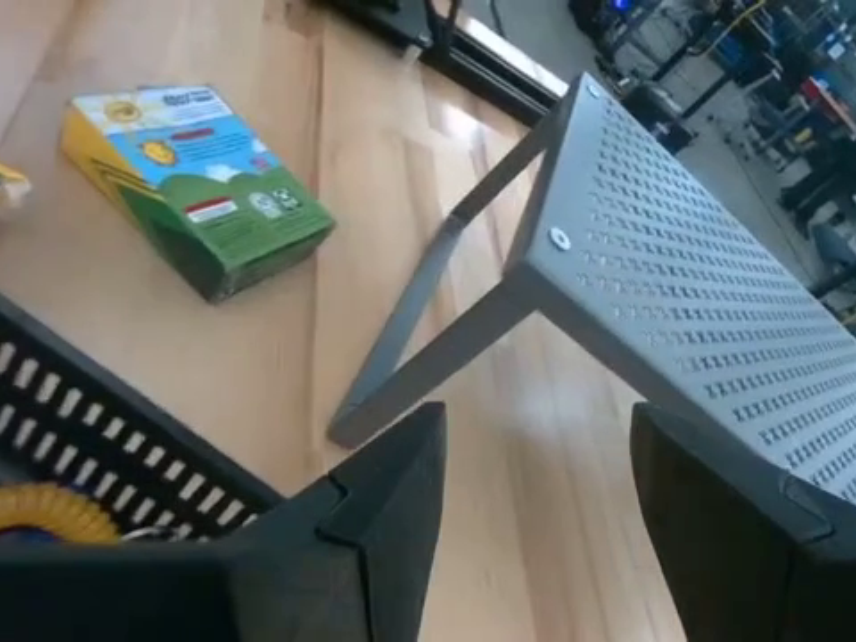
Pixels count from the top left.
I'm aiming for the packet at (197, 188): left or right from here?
Left.

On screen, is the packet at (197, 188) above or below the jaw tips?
Above.

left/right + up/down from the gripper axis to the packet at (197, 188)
14.1 centimeters to the left; 2.3 centimeters up.

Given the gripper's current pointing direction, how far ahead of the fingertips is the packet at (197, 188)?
16.0 centimeters.

